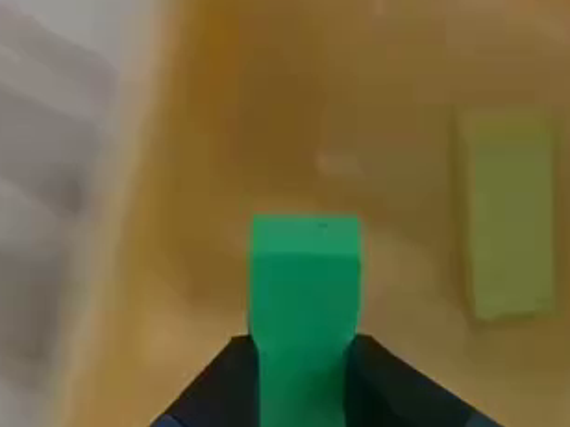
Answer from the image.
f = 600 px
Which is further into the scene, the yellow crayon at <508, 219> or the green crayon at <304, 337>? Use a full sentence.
Between the yellow crayon at <508, 219> and the green crayon at <304, 337>, the one lying at greater depth is the yellow crayon.
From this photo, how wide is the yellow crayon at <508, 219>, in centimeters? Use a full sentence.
A grasp on the yellow crayon at <508, 219> requires a jaw opening of about 2.2 cm.
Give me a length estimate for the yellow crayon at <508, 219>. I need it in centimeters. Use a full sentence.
A ruler laid along the yellow crayon at <508, 219> would read about 5.1 cm.
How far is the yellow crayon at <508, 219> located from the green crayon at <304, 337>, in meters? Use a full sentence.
The real-world distance between the yellow crayon at <508, 219> and the green crayon at <304, 337> is approximately 0.073 m.
